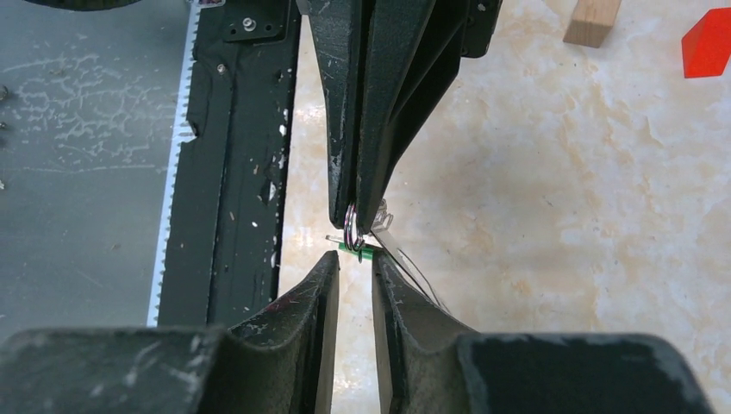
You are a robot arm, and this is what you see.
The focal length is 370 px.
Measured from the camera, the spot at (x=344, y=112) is 10.8 cm away.
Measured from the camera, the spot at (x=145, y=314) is 36.2 cm away.
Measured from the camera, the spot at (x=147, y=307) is 36.2 cm away.
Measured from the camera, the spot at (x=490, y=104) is 32.5 cm away.
